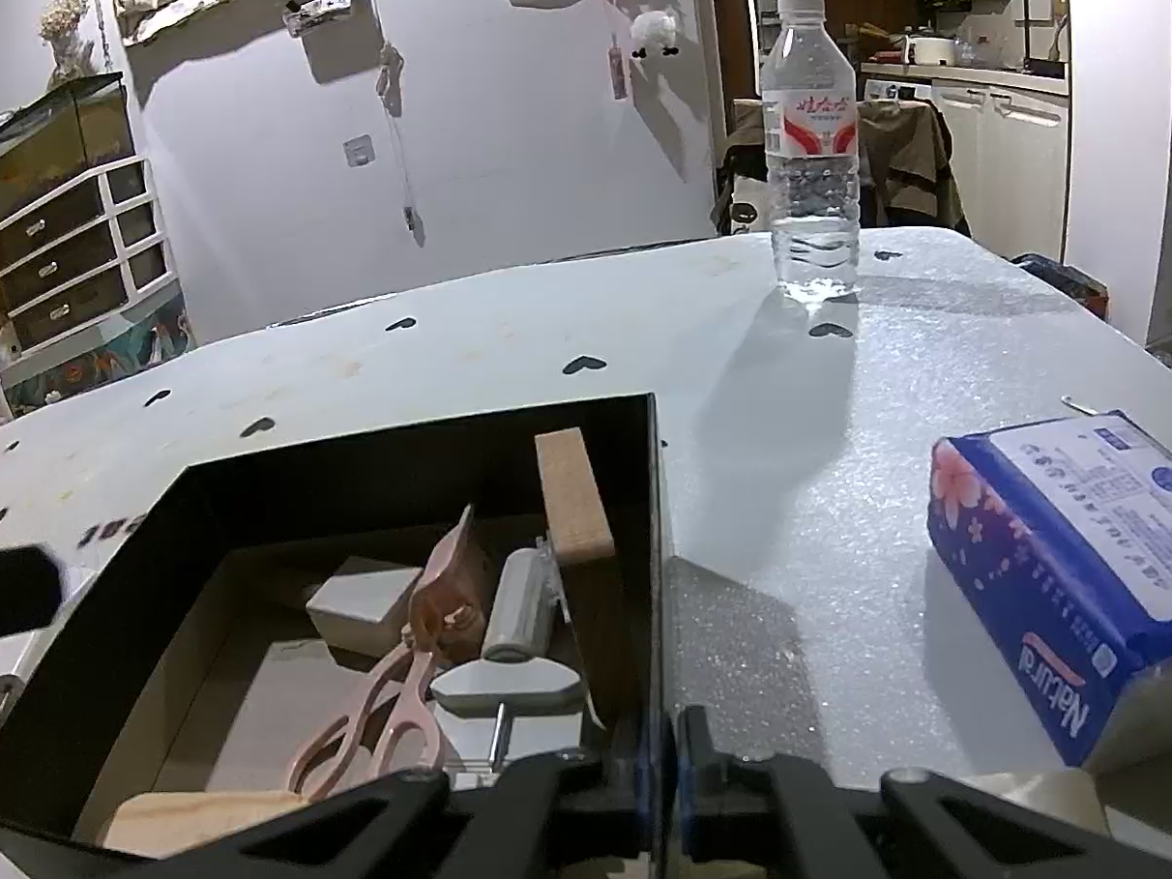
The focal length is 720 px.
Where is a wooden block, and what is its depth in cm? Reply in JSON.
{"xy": [574, 509], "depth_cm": 19.0}
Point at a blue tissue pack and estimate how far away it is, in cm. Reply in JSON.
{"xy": [1144, 623], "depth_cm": 15.1}
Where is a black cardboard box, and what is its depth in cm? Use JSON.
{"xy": [91, 731], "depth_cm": 17.2}
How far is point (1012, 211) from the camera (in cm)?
188.8
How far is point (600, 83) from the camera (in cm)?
109.7
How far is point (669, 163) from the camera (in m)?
1.209
